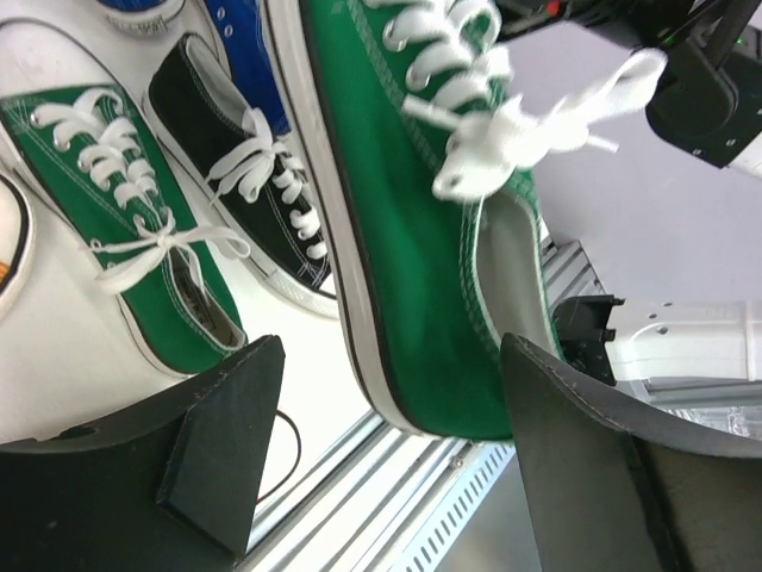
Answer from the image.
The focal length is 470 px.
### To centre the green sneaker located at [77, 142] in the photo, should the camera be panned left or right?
Left

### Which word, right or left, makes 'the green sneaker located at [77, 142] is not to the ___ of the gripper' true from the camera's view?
Right

